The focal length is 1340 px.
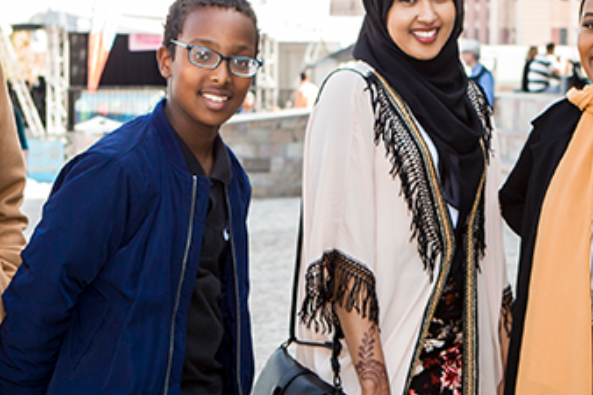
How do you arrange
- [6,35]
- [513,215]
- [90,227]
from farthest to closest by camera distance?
1. [6,35]
2. [513,215]
3. [90,227]

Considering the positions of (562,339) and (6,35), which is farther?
(6,35)

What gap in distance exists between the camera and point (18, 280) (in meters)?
2.91

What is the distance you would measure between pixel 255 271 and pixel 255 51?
896cm

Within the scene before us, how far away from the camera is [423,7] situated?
123 inches

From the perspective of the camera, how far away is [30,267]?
288 cm

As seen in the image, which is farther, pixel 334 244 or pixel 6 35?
pixel 6 35

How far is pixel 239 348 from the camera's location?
3.13m

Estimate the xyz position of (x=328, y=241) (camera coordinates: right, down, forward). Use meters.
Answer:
(0.08, 0.10, 3.17)

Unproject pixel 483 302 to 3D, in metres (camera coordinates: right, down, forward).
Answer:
(0.47, 0.26, 3.31)

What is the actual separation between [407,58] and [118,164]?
76cm

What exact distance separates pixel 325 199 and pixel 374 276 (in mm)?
219

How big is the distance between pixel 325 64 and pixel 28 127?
680 cm

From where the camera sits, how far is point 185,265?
9.73 ft

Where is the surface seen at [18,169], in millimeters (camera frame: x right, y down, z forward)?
(-675, -69, 3330)

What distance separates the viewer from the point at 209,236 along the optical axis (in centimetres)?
306

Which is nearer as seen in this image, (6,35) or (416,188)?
(416,188)

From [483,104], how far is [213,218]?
2.68ft

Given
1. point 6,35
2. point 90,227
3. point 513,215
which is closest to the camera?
point 90,227

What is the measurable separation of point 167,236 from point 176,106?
0.32 meters

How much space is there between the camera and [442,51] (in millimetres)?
3219

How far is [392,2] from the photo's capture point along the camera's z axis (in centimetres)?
316

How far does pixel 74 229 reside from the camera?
2867 mm
